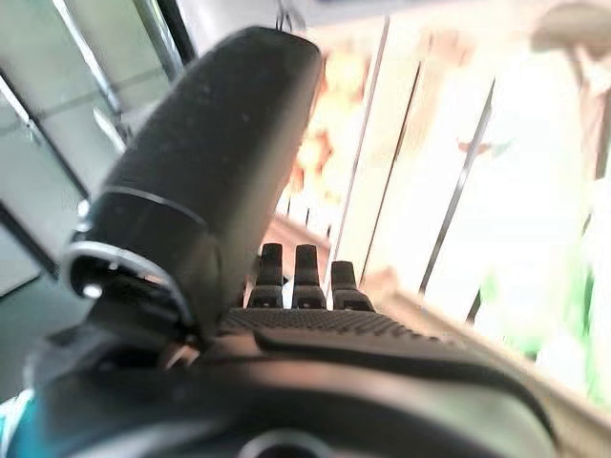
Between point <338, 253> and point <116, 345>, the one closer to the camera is point <116, 345>.
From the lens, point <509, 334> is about 14.9 in away.
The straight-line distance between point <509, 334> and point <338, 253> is 9.7 in.
